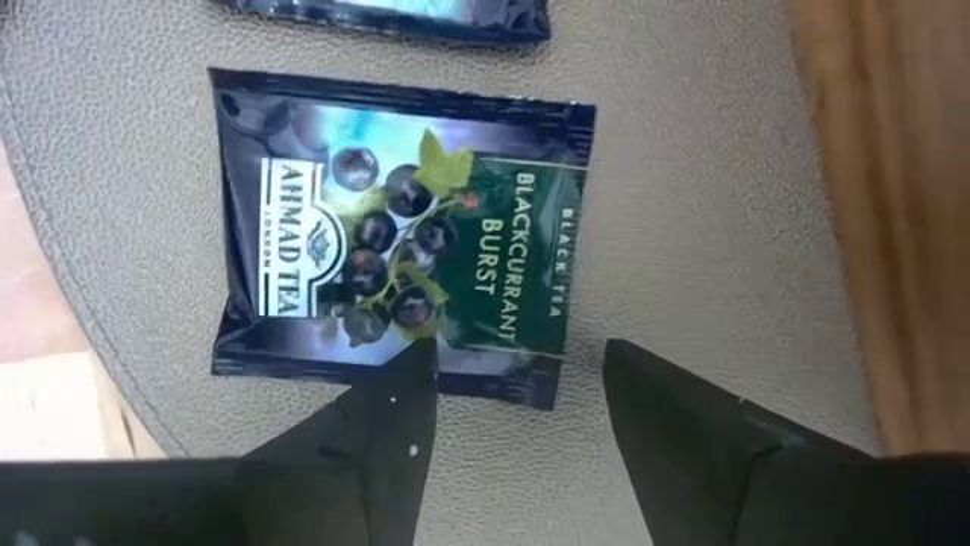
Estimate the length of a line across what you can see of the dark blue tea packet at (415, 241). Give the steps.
True size: about 7.2 cm
Edge pixels: (226, 223), (572, 257)
Size in the image = sqrt((572 - 226)^2 + (257 - 223)^2) = 348 px
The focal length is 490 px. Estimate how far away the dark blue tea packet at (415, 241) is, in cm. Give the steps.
Distance from the camera = focal length * true size / size in the image = 490 * 7.2 / 348 = 10.1 cm
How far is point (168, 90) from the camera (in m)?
0.105
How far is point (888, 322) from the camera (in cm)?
10.8
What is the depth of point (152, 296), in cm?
10.7
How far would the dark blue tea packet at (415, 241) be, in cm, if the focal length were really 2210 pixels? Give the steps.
Distance from the camera = focal length * true size / size in the image = 2210 * 7.2 / 348 = 45.7 cm
